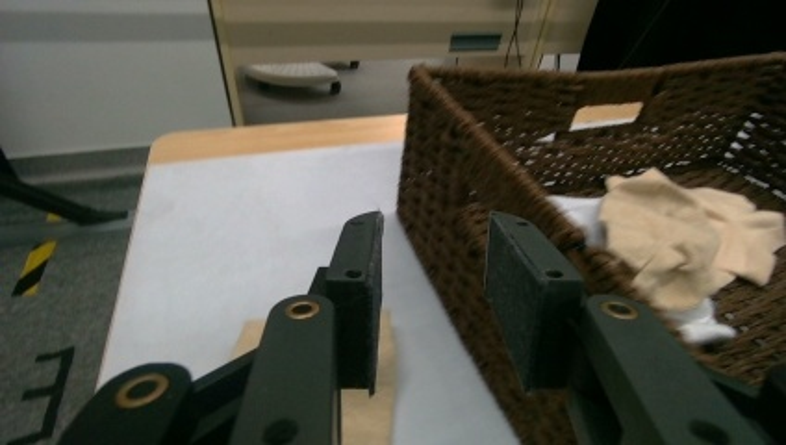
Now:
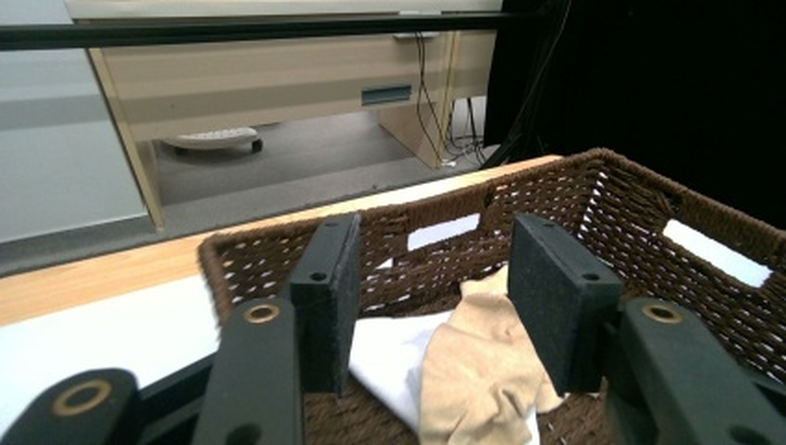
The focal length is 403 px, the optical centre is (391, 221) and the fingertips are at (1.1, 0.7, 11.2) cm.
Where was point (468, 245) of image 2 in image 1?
[623, 137]
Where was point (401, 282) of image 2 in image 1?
[558, 160]
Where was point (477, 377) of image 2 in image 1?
[653, 238]
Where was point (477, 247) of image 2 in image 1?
[632, 140]
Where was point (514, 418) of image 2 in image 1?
[701, 269]
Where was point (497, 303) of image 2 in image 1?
[657, 189]
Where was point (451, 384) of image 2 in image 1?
[637, 232]
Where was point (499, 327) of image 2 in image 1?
[660, 210]
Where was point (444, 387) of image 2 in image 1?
[631, 233]
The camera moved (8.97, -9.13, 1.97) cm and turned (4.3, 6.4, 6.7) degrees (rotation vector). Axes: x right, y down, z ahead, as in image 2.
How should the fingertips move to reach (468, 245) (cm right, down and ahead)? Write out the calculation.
Match in image 1: (623, 137)
Lens distortion: small
Corrected for the turn = (623, 137) rotated by (-4.3, -6.4, -6.7) degrees = (555, 150)
Shift in y = 150 − 245 = -95 px
Pixels from centre = 150 − 221 = -71 px
Depth = (focal length × move down − pixels from centre × move ahead) / shift = (403 × (-9.13) − (-71) × 1.97) / (-95) = (-3679.39 − (-139.87)) / (-95) = -3539.52 / (-95) = 37.3 cm
Right of the camera = (x − centre x) × depth / focal length = (468 − 391) × 37.3 / 403 = 7.1 cm
Down from the camera = (y − centre y) × depth / focal length = (245 − 221) × 37.3 / 403 = 2.2 cm
Offset = (right, down, depth) − fingertips = (7.1, 2.2, 37.3) − (1.1, 0.7, 11.2) = (6.0, 1.5, 26.1) cm
Is that point where the fingertips would close? no
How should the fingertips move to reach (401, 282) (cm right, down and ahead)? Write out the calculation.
Match in image 1: (558, 160)
Lens distortion: small
Corrected for the turn = (558, 160) rotated by (-4.3, -6.4, -6.7) degrees = (500, 177)
Shift in y = 177 − 282 = -105 px
Pixels from centre = 177 − 221 = -44 px
Depth = (focal length × move down − pixels from centre × move ahead) / shift = (403 × (-9.13) − (-44) × 1.97) / (-105) = (-3679.39 − (-86.68)) / (-105) = -3592.71 / (-105) = 34.2 cm
Right of the camera = (x − centre x) × depth / focal length = (401 − 391) × 34.2 / 403 = 0.8 cm
Down from the camera = (y − centre y) × depth / focal length = (282 − 221) × 34.2 / 403 = 5.2 cm
Offset = (right, down, depth) − fingertips = (0.8, 5.2, 34.2) − (1.1, 0.7, 11.2) = (-0.3, 4.5, 23.0) cm
Is that point where the fingertips would close? no
